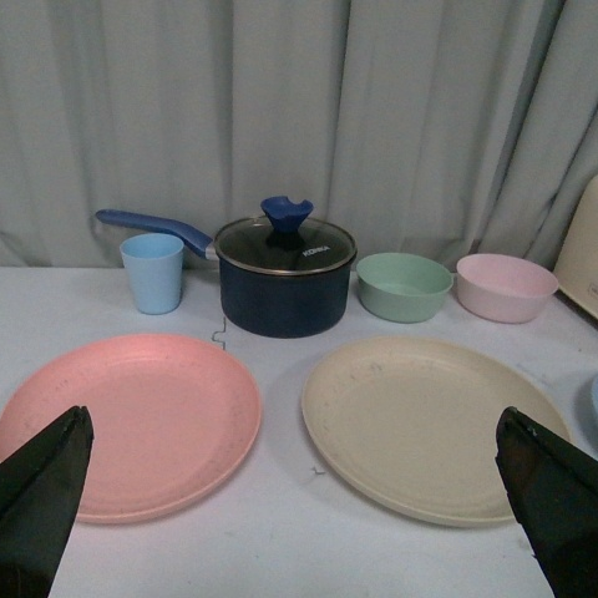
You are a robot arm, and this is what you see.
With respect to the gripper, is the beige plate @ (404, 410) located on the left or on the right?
Right.
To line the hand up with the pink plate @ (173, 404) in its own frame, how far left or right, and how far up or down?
7.1 cm to the left, 25.0 cm down.
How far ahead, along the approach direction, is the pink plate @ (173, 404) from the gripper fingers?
Approx. 28.9 cm.
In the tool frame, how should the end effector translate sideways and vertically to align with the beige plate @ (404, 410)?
14.7 cm to the right, 24.8 cm down.
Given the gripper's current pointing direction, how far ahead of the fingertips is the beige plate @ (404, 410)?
Approx. 27.7 cm.
